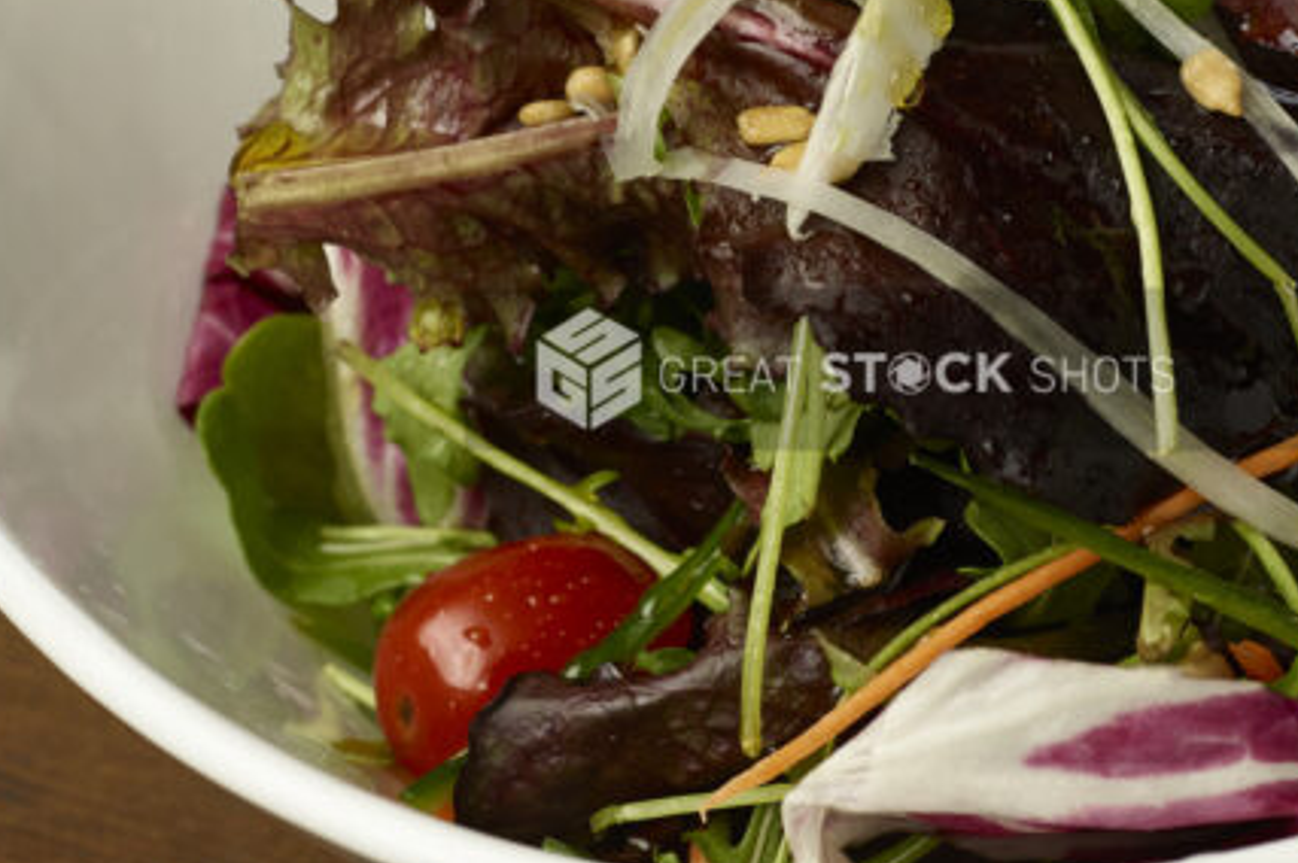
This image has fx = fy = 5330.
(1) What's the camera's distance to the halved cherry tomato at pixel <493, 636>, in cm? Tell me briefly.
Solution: It's roughly 53.4 cm from the lens.
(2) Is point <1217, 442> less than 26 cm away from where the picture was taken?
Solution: No
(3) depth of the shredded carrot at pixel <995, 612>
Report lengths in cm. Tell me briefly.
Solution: Its depth is about 50.7 cm.
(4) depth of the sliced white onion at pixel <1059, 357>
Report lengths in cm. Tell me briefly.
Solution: Estimated at 50.6 cm.
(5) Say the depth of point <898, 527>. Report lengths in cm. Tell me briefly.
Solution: I'd say 52.6 cm.
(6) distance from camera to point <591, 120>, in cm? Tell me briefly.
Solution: I'd say 52.1 cm.
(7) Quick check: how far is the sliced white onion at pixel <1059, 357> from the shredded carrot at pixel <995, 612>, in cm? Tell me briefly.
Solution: They're about 2.5 cm apart.
